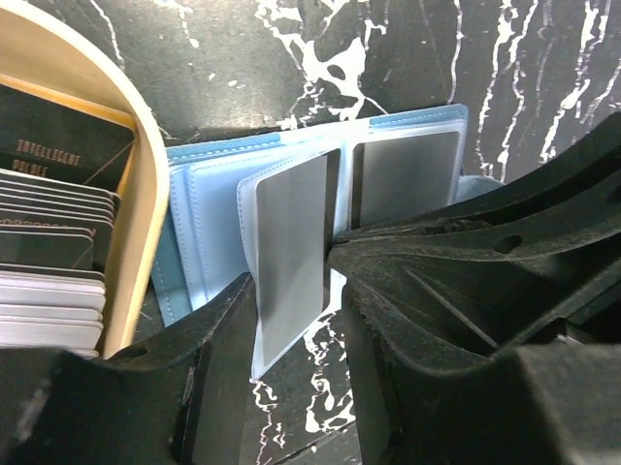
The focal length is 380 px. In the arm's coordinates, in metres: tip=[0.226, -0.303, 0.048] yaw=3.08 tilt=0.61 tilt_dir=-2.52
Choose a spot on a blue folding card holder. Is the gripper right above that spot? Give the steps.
Blue folding card holder: pixel (262, 202)
Where the gripper would land: (279, 261)
Offset right in the image ~ -0.006 m
Offset up in the image ~ 0.029 m
Image right, in the arm's axes = (cos(yaw), sin(yaw)) = (cos(3.08), sin(3.08)) = (-0.998, 0.062)
Image up, in the arm's axes = (-sin(yaw), cos(yaw)) = (-0.062, -0.998)
Move = offset right * image right + offset up * image up = -0.006 * (-0.998, 0.062) + 0.029 * (-0.062, -0.998) = (0.004, -0.029) m
New position = tip + move = (0.226, -0.303) + (0.004, -0.029) = (0.230, -0.332) m
Distance to move = sqrt(0.004**2 + (-0.029)**2) = 0.029 m
Lined up (within 0.02 m)? 0.029 >= 0.02, so no
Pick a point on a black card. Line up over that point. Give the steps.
Black card: pixel (52, 140)
Where the gripper would land: (279, 261)
Offset right in the image ~ -0.068 m
Offset up in the image ~ 0.061 m
Image right, in the arm's axes = (cos(yaw), sin(yaw)) = (cos(3.08), sin(3.08)) = (-0.998, 0.062)
Image up, in the arm's axes = (-sin(yaw), cos(yaw)) = (-0.062, -0.998)
Move = offset right * image right + offset up * image up = -0.068 * (-0.998, 0.062) + 0.061 * (-0.062, -0.998) = (0.064, -0.065) m
New position = tip + move = (0.226, -0.303) + (0.064, -0.065) = (0.290, -0.368) m
Distance to move = sqrt(0.064**2 + (-0.065)**2) = 0.091 m
Lined up before moving (within 0.02 m)? 0.091 >= 0.02, so no
